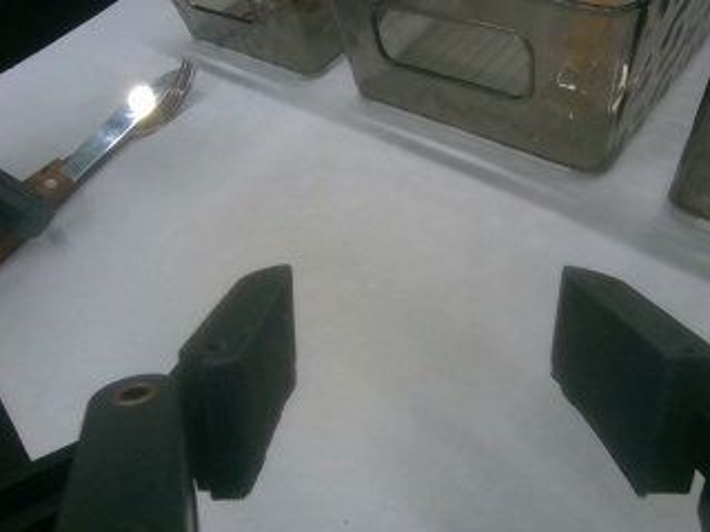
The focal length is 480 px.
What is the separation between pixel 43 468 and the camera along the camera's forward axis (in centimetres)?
6.2

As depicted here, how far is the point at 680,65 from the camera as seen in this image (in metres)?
0.22

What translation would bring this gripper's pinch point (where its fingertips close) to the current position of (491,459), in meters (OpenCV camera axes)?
(0.030, 0.057, 0.044)

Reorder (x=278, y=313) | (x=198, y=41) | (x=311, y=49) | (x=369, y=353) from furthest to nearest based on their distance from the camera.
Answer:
(x=198, y=41) > (x=311, y=49) > (x=369, y=353) > (x=278, y=313)

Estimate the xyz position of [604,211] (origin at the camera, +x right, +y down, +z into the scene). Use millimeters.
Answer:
(105, -23, 196)

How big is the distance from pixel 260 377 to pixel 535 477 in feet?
0.37

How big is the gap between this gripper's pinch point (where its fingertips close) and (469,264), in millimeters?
94

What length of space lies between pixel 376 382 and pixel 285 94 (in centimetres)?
20.5

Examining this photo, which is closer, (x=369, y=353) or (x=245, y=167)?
(x=369, y=353)

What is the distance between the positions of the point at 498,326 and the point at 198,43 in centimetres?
32.8

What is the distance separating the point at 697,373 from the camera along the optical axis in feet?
0.21

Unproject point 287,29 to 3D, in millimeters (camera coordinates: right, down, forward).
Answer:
(-39, -139, 284)

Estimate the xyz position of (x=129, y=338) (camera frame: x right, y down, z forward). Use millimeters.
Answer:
(-104, 33, 229)

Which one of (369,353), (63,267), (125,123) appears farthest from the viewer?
(125,123)

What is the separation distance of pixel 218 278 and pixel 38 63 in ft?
1.13

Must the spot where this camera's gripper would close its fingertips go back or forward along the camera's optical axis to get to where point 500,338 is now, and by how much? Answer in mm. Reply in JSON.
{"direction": "forward", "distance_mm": 67}

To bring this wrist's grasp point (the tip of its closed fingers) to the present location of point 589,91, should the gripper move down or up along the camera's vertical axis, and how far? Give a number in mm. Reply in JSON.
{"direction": "up", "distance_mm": 72}

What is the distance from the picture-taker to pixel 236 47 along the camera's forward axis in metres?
0.35

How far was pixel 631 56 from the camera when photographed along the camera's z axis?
0.528 feet

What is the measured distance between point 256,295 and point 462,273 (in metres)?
0.13

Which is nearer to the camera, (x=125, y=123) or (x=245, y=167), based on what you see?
(x=245, y=167)

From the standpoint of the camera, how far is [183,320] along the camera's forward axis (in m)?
0.23

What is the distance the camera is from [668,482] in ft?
0.23

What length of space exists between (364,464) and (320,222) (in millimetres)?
116

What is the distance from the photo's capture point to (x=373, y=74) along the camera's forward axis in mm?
259

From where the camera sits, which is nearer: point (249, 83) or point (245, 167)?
point (245, 167)

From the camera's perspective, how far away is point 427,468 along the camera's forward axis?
0.525 feet
